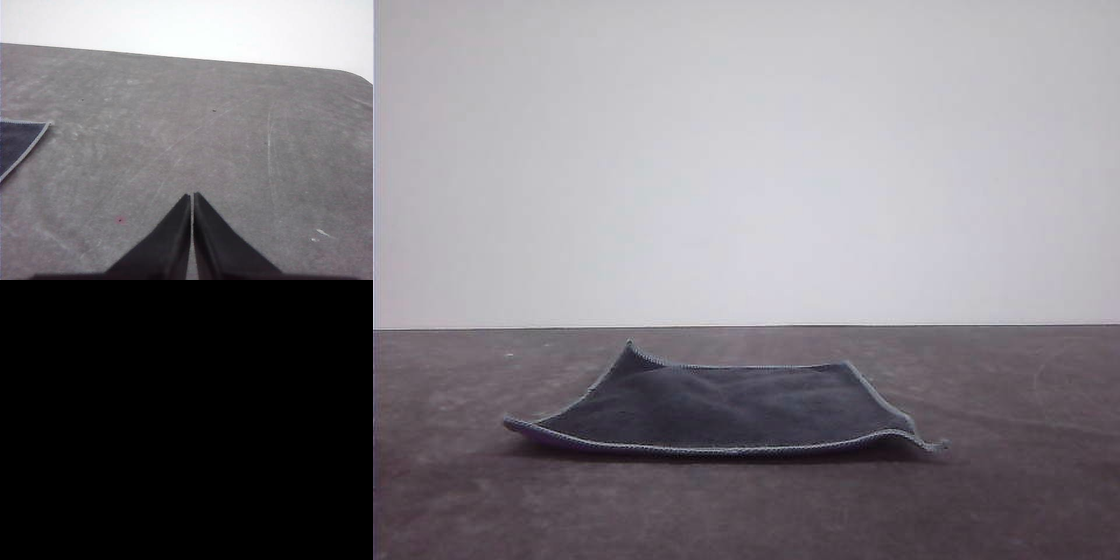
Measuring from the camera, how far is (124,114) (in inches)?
16.61

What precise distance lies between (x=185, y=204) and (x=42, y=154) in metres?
0.278

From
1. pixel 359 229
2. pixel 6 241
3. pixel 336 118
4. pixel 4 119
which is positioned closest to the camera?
pixel 6 241

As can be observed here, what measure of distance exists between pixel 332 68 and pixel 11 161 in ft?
2.373

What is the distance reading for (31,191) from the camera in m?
0.271

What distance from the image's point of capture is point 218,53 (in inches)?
26.99

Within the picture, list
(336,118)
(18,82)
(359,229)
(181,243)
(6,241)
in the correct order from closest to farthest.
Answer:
(181,243)
(6,241)
(359,229)
(336,118)
(18,82)

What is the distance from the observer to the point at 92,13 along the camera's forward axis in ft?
2.117

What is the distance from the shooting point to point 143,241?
0.265 feet

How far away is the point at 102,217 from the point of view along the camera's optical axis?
25.1 cm

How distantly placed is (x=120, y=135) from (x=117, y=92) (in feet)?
0.468

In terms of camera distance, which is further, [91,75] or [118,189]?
[91,75]

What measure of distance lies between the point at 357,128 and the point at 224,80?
0.883ft

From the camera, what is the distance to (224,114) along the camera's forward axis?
1.462ft

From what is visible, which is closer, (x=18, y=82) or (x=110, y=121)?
(x=110, y=121)

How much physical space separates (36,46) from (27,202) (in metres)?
0.567

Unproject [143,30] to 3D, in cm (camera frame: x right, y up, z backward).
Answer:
(-12.1, 27.3, -66.2)

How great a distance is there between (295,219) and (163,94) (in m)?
0.321

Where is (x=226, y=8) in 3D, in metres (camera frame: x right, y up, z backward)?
(0.084, 0.309, -0.627)

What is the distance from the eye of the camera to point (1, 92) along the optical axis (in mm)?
452

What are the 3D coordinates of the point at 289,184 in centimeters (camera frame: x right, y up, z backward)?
(11.4, -5.3, -30.8)

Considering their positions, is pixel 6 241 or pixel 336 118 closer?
pixel 6 241

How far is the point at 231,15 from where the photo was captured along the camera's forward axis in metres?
0.634
